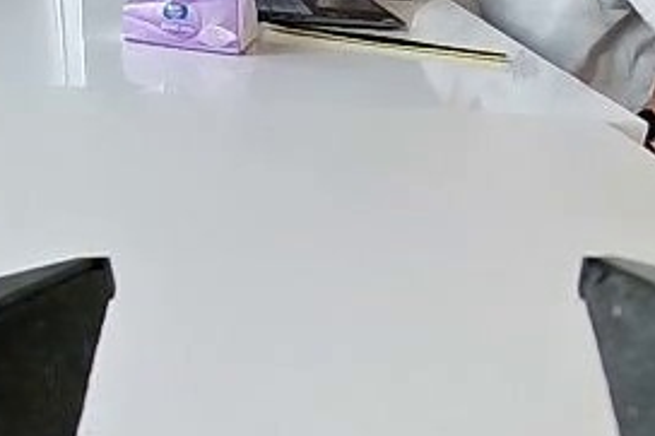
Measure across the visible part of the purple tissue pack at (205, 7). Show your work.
Physical span ≈ 12.4 cm
Edges: (124, 7), (254, 7)
Apparent span = 254 - 124 = 130 px
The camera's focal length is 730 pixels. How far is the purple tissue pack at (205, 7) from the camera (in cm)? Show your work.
Distance = focal length × physical span / apparent span = 730 × 12.4 / 130 = 69.6 cm
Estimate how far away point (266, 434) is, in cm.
24.8
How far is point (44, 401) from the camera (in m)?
0.083
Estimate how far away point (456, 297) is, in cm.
34.1
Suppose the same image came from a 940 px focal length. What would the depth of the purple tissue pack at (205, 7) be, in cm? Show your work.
Distance = focal length × physical span / apparent span = 940 × 12.4 / 130 = 89.7 cm
